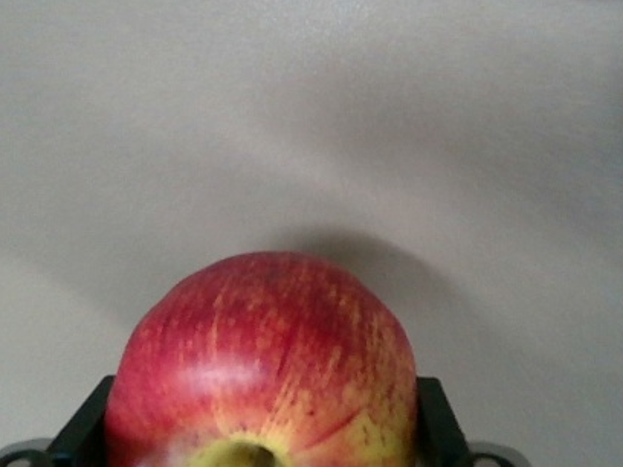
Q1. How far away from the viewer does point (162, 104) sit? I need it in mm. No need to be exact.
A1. 191

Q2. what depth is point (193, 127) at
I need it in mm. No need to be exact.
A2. 192

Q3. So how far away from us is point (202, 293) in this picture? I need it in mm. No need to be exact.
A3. 134

